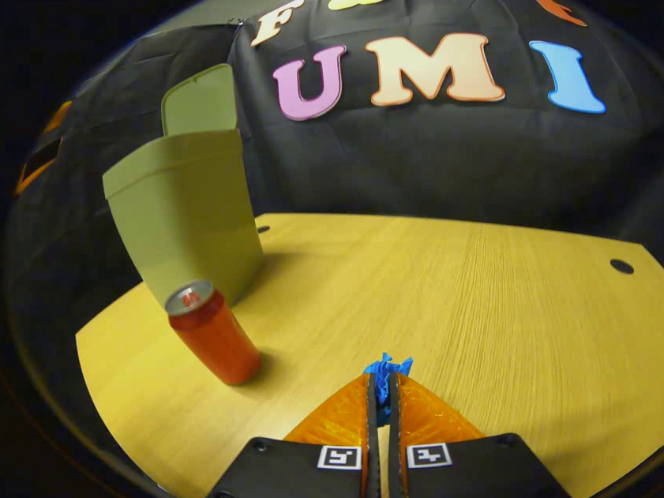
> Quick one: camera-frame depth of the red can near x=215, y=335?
192 mm
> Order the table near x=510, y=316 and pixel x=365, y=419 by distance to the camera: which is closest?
pixel x=365, y=419
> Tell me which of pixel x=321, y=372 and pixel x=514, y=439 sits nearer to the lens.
pixel x=514, y=439
